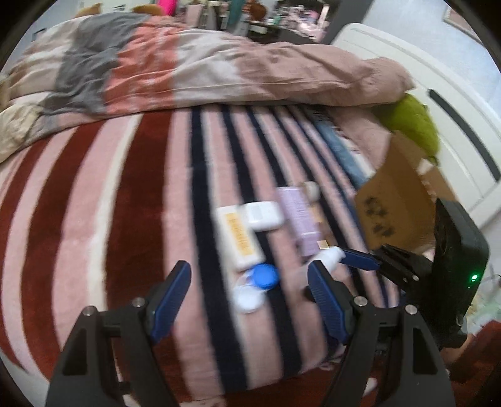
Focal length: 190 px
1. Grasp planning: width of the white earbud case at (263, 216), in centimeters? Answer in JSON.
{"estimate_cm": 4.0}
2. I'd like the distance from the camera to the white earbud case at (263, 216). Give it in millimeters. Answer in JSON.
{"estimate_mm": 248}
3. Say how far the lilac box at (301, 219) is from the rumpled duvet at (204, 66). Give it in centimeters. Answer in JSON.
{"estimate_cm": 38.1}
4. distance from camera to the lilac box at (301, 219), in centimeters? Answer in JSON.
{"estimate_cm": 24.9}
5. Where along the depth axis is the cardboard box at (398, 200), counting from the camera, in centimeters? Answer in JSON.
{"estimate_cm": 23.6}
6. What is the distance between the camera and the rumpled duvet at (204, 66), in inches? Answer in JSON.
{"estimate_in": 12.8}
